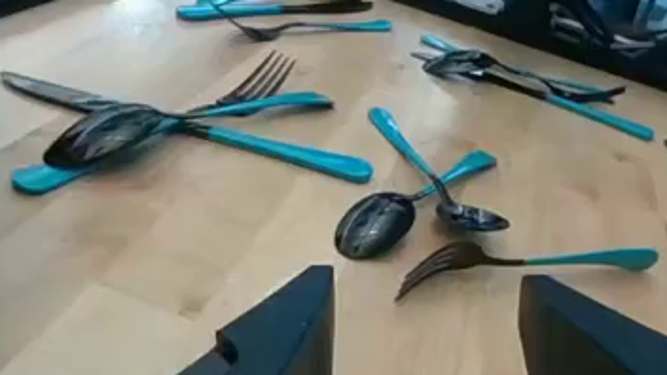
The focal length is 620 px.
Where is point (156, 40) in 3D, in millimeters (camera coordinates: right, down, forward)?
(-133, -111, 477)

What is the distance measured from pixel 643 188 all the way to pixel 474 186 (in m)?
0.152

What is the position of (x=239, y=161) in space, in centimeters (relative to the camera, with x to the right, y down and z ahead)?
(-5.4, -1.5, 36.5)

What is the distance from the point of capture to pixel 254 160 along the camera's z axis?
0.368 meters

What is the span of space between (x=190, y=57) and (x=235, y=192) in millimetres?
168

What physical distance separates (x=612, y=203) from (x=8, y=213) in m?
0.368

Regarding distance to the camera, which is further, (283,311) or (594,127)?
(594,127)

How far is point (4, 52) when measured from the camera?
0.412 meters

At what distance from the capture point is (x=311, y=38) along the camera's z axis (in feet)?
1.794

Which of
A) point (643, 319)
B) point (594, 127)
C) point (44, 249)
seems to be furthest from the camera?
point (594, 127)

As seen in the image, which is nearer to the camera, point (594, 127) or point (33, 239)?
point (33, 239)

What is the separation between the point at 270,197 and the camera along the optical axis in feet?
1.118

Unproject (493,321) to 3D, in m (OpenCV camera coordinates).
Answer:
(0.079, 0.065, 0.294)

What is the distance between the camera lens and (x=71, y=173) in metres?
0.319

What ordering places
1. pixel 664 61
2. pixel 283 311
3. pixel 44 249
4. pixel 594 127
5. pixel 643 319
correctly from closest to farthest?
pixel 283 311, pixel 44 249, pixel 643 319, pixel 594 127, pixel 664 61

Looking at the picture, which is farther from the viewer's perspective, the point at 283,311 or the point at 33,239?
the point at 33,239

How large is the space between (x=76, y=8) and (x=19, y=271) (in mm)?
299

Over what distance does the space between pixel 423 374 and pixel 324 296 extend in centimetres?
17.9

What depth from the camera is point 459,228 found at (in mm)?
352

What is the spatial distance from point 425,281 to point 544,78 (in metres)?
0.352

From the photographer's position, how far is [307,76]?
18.98 inches

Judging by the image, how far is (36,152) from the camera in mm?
331

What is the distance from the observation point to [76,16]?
0.481 metres
